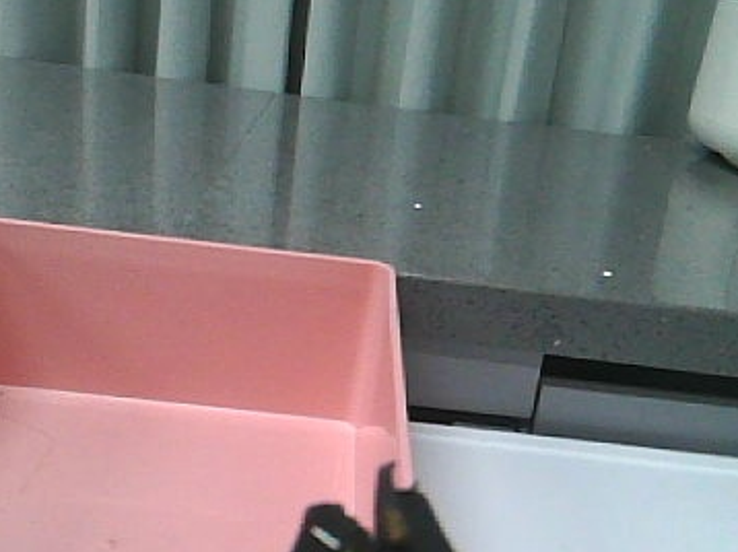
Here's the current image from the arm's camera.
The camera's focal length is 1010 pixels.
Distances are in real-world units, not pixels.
Operator: Measure how far the spot at pixel (x=153, y=511) and the spot at pixel (x=264, y=73) are from each other.
Robot: 776 mm
Operator: For the spot at pixel (x=376, y=64) and the spot at pixel (x=532, y=534), how much farther from the camera is the first?
Robot: 687 mm
Operator: What depth does the camera see the spot at pixel (x=27, y=44) at?
Robot: 1167 mm
Operator: What distance separates the spot at pixel (x=621, y=36) from the camera?
Robot: 1188 mm
Operator: what is distance of the spot at pixel (x=367, y=17) to the camera
Robot: 1182 mm
Operator: Tell me the distance from the viewpoint to the spot at pixel (x=264, y=73).
Robot: 1179 mm
Operator: How far do you reckon the spot at pixel (x=27, y=44) is from the spot at pixel (x=532, y=534)?
Robot: 897 mm
Operator: Compute the norm of the vector from the spot at pixel (x=376, y=64) to the spot at pixel (x=621, y=36).
Robot: 284 mm
